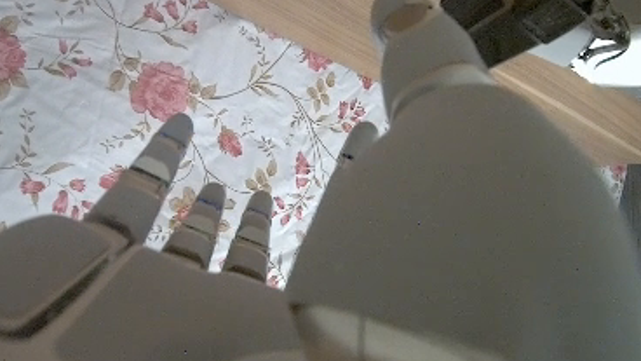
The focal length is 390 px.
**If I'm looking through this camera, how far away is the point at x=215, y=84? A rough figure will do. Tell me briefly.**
The camera is separated from the point at x=215, y=84 by 57 cm.

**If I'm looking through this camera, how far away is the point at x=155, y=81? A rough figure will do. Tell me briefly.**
The camera is separated from the point at x=155, y=81 by 52 cm.

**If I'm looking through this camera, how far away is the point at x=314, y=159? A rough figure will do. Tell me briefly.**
The camera is separated from the point at x=314, y=159 by 65 cm.

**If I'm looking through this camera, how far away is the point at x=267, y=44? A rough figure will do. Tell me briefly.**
The camera is separated from the point at x=267, y=44 by 61 cm.

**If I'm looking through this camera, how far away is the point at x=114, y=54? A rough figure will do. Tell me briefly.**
The camera is separated from the point at x=114, y=54 by 50 cm.

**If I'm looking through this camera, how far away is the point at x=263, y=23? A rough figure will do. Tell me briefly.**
The camera is separated from the point at x=263, y=23 by 59 cm.

